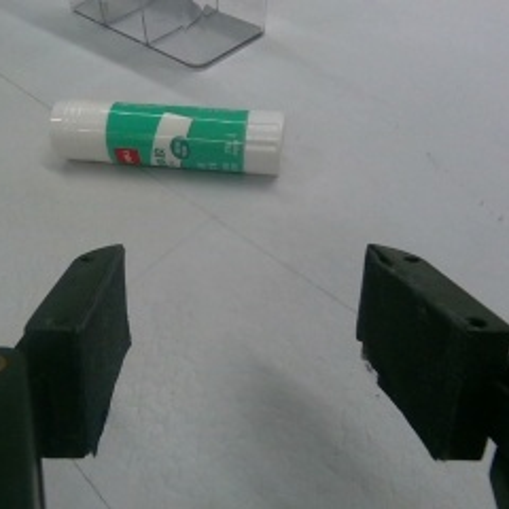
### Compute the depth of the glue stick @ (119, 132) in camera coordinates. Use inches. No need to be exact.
I'd estimate 7in.

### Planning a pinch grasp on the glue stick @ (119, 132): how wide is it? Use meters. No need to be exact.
0.02m, roughly.

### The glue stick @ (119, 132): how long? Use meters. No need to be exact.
About 0.10m, I think.

